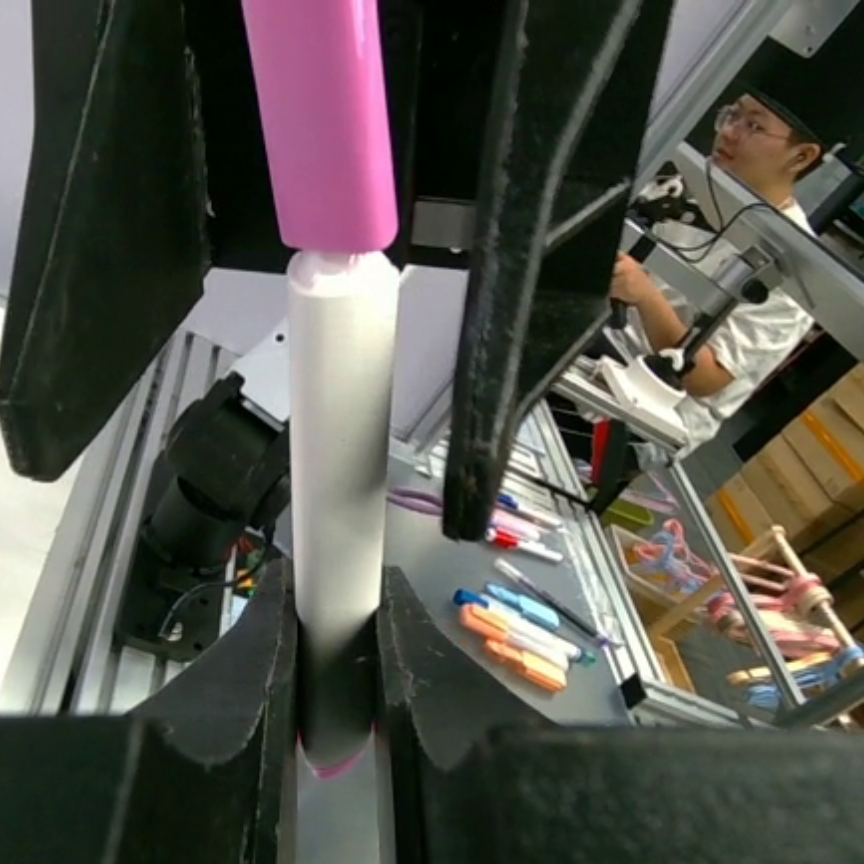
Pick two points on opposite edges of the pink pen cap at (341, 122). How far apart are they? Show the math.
Real size ≈ 1.2 cm
Edges: (263, 131), (386, 117)
Size in pixels = √((386 − 263)² + (131 − 117)²) = 124 px
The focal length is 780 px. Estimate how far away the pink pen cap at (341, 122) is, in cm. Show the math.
Depth = focal length × real size / size in pixels = 780 × 1.2 / 124 = 7.5 cm
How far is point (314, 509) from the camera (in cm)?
9.8
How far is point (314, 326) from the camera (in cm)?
8.1
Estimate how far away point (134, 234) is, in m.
0.111
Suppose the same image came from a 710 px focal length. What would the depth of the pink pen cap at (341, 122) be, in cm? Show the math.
Depth = focal length × real size / size in pixels = 710 × 1.2 / 124 = 6.9 cm
